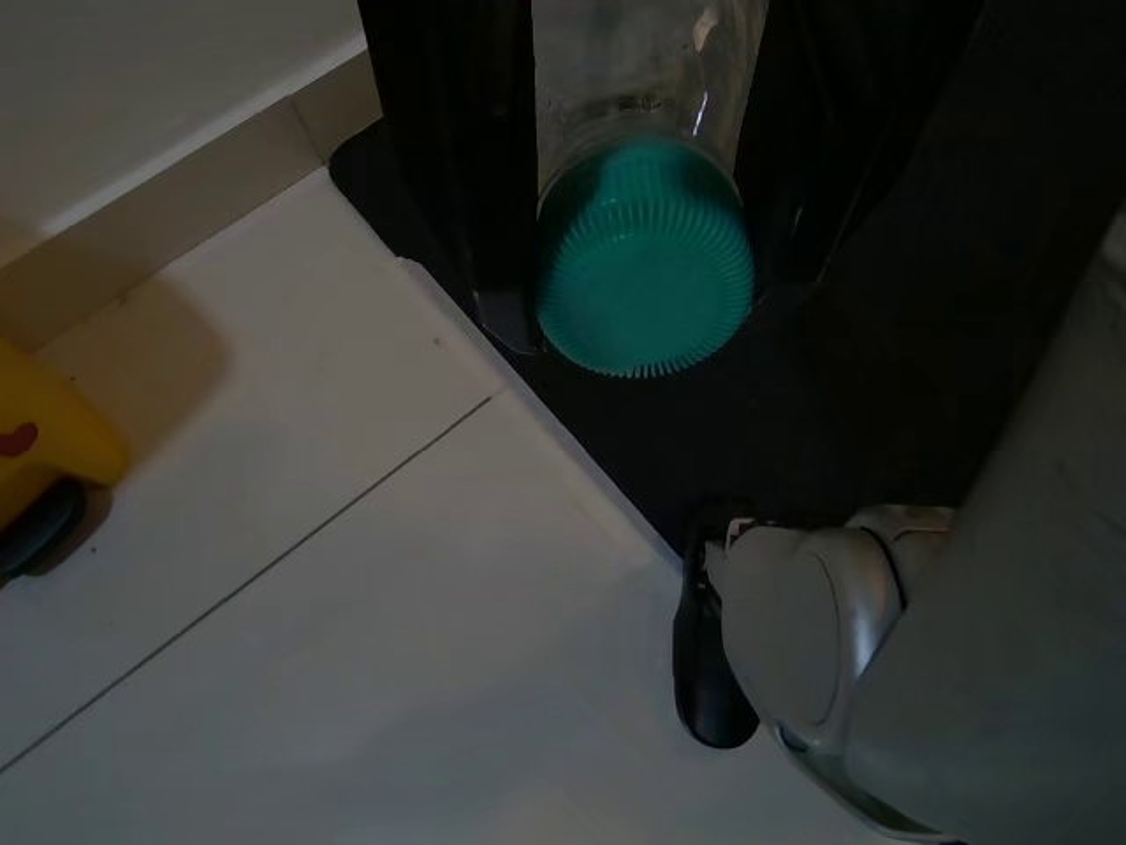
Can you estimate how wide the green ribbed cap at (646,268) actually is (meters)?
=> 0.024 meters
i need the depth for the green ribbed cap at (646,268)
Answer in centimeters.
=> 8.2 centimeters
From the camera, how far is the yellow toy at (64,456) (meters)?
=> 0.538 meters
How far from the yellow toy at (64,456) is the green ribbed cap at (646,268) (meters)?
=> 0.608 meters
